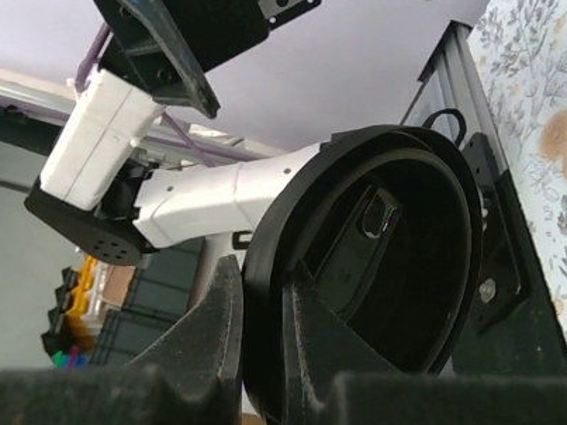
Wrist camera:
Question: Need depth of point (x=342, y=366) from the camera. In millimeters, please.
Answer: 78

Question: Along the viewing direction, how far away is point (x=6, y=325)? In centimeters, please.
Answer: 244.3

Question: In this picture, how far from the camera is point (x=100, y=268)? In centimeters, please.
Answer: 239.8

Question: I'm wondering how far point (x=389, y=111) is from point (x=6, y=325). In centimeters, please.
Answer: 224.9

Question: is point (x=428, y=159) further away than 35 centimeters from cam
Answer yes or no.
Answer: no

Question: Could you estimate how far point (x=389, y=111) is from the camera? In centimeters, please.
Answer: 80.1

